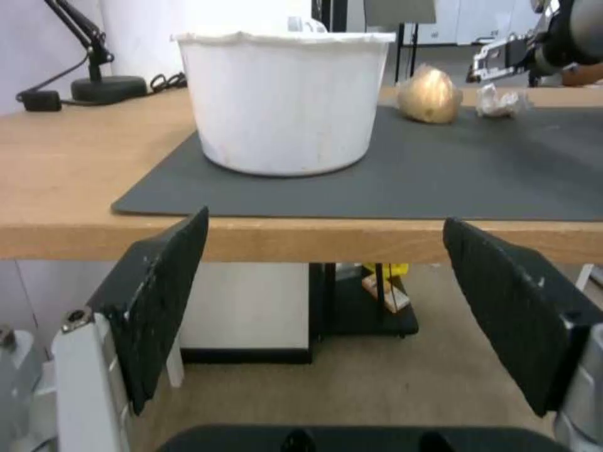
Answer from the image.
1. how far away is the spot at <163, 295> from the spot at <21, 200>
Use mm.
~293 millimeters
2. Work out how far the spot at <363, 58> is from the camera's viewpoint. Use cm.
~27.7 centimeters
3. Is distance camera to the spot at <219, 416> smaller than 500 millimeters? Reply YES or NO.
NO
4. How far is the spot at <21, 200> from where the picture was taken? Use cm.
~28.3 centimeters
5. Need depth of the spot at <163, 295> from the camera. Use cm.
~9.3 centimeters
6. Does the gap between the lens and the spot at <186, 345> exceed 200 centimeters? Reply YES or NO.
NO
